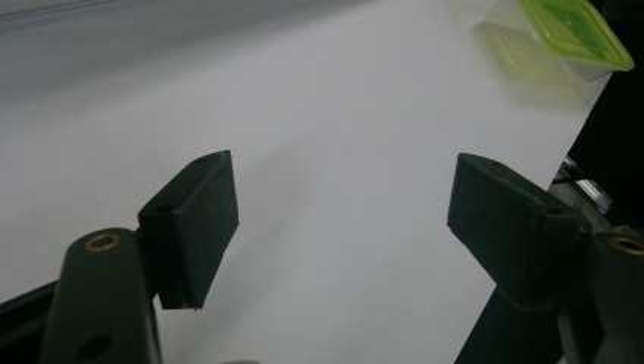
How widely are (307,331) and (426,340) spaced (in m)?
0.067

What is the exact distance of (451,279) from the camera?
0.652 ft

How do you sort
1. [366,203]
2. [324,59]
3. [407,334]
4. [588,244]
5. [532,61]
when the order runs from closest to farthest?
[588,244]
[407,334]
[366,203]
[324,59]
[532,61]

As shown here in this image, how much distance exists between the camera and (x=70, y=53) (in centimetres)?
16.6

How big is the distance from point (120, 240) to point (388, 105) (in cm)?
21.0

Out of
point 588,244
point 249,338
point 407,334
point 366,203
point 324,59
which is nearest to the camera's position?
point 588,244

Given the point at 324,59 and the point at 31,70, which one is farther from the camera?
the point at 324,59

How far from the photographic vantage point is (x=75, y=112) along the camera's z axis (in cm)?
15.5

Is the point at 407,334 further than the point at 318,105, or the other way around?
the point at 318,105

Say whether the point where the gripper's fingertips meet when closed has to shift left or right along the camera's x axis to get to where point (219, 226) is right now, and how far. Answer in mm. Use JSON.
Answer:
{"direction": "left", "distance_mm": 34}

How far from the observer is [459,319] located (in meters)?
0.188

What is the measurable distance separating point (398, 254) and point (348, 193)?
46mm

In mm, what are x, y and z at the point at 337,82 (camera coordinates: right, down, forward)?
(11, -71, 235)

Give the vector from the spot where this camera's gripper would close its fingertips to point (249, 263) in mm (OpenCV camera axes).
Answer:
(-39, 43, 48)

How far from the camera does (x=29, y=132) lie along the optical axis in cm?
14.3

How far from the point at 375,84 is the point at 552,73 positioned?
0.903 feet

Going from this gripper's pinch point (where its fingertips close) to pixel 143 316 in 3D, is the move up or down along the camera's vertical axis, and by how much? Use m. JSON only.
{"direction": "down", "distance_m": 0.027}

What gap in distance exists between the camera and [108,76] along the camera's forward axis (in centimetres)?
16.9

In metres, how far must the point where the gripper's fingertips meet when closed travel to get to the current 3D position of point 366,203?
0.095

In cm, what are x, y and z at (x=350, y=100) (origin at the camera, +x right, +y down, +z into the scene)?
(2.0, -5.7, 23.2)

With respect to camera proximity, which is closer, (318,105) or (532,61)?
(318,105)

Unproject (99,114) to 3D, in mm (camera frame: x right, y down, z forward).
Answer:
(-108, -33, 159)

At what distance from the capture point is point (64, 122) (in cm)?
15.1

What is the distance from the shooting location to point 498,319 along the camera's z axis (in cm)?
20.0

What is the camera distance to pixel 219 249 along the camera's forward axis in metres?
0.096

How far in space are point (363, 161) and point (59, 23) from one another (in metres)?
0.182

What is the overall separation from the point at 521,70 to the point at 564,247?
35.6 centimetres
